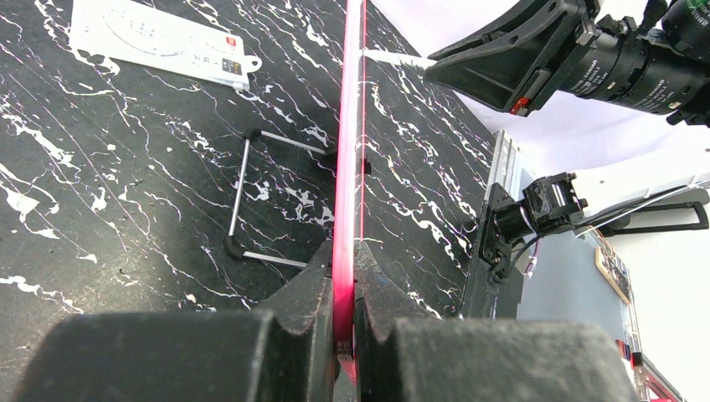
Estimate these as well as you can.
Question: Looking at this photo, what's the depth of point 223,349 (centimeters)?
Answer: about 3.2 centimeters

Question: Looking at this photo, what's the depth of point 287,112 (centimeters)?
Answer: about 46.7 centimeters

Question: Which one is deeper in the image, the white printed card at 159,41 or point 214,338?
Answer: the white printed card at 159,41

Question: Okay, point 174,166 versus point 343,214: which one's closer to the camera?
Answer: point 343,214

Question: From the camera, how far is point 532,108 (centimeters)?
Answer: about 31.0 centimeters

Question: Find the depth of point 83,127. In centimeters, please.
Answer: about 31.5 centimeters

